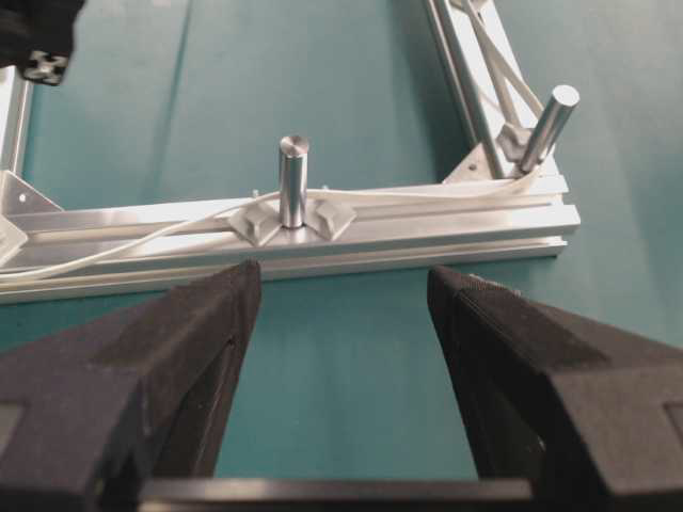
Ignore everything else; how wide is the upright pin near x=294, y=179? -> 1.1 centimeters
